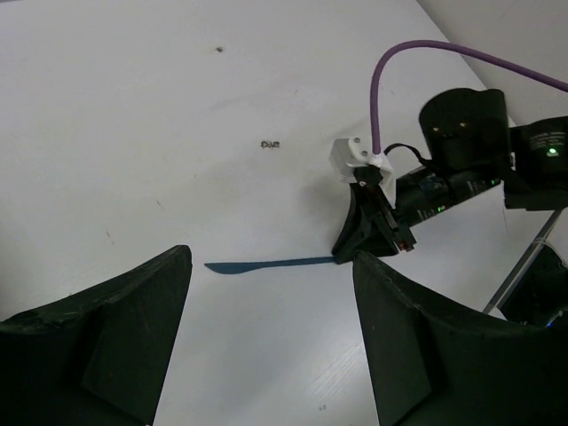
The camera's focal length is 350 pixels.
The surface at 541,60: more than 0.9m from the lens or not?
no
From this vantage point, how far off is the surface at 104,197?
0.383m
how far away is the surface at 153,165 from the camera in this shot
0.416m
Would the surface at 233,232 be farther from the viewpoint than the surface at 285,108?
no
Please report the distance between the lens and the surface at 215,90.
0.487m
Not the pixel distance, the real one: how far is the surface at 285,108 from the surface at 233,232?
0.216m
